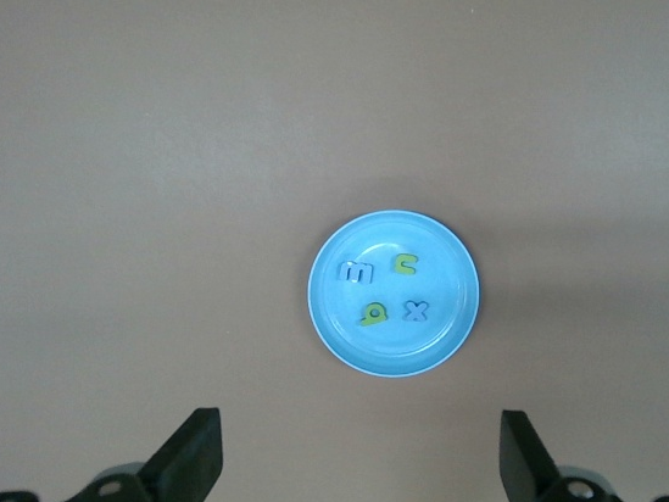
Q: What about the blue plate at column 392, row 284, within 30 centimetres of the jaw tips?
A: no
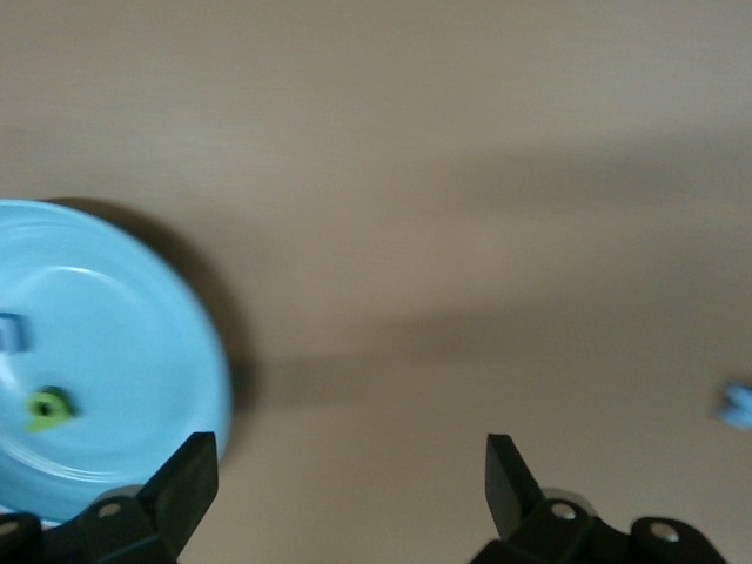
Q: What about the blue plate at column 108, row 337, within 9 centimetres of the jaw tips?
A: no
